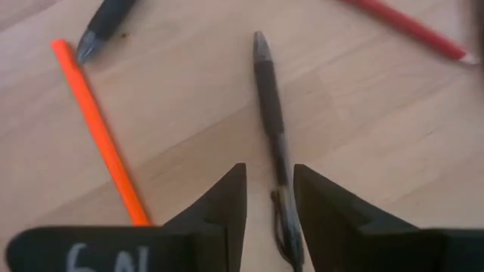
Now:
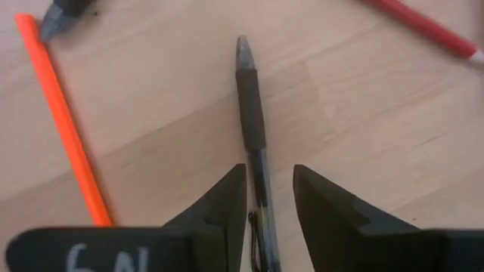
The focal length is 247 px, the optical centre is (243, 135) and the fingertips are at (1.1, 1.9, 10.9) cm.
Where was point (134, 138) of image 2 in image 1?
[167, 148]
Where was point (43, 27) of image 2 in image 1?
[79, 50]
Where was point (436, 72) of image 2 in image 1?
[433, 73]
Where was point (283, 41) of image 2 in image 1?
[299, 51]
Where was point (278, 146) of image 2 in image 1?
[298, 146]
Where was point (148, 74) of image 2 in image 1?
[176, 88]
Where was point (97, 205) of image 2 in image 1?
[137, 211]
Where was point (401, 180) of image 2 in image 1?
[403, 172]
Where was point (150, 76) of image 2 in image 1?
[178, 90]
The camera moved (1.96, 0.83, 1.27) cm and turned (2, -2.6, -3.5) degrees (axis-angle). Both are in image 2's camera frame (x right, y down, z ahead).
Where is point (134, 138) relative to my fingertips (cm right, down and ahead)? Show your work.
In image 1: (167, 148)
Lens distortion: small
With the camera's turn undone = (167, 148) rotated by (-2, 2.6, 3.5) degrees = (178, 152)
Shift in x = 178 − 134 = 44 px
Pixels from centre = 178 − 243 = -65 px
Depth = (focal length × move right − pixels from centre × move ahead) ÷ shift = (247 × 1.96 − (-65) × 1.27) ÷ 44 = (484.12 − (-82.55)) ÷ 44 = 566.67 ÷ 44 = 12.9 cm
Right of the camera = (x − centre x) × depth ÷ focal length = (134 − 243) × 12.9 ÷ 247 = -5.7 cm
Down from the camera = (y − centre y) × depth ÷ focal length = (138 − 135) × 12.9 ÷ 247 = 0.2 cm
From the fingertips = (right, down, depth) − fingertips = (-5.7, 0.2, 12.9) − (1.1, 1.9, 10.9) = (-6.8, -1.7, 2.0) cm
Between the fingers? no
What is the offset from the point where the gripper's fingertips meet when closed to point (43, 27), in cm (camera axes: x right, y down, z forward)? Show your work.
In image 1: (79, 50)
Lens distortion: small
With the camera's turn undone = (79, 50) rotated by (-2, 2.6, 3.5) degrees = (101, 53)
Shift in x = 101 − 43 = 58 px
Pixels from centre = 101 − 243 = -142 px
Depth = (focal length × move right − pixels from centre × move ahead) ÷ shift = (247 × 1.96 − (-142) × 1.27) ÷ 58 = (484.12 − (-180.34)) ÷ 58 = 664.46 ÷ 58 = 11.5 cm
Right of the camera ≈ -9.5 cm
Down from the camera ≈ -5.1 cm
From the fingertips = (right, down, depth) − fingertips = (-9.5, -5.1, 11.5) − (1.1, 1.9, 10.9) = (-10.6, -7.0, 0.6) cm
Between the fingers? no
